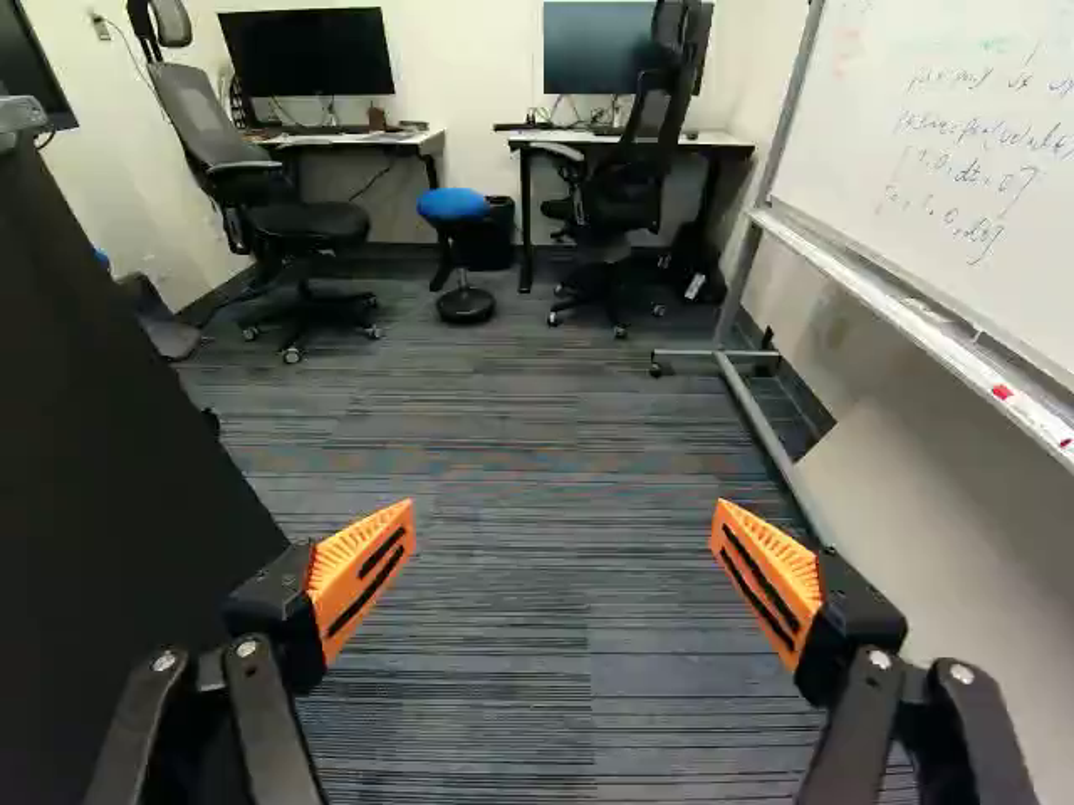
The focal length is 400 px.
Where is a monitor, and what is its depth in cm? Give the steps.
Position in the image: (311, 51)
Opposite edges: (232, 56), (386, 50)
Apparent span = √((386 − 232)² + (56 − 50)²) = 154 px
Physical span ≈ 79.7 cm
Distance from the camera = focal length × physical span / apparent span = 400 × 79.7 / 154 = 207.0 cm
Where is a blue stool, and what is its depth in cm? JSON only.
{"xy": [457, 210], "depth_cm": 174.9}
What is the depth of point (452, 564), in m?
1.097
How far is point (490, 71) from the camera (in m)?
2.218
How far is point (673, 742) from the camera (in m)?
0.808
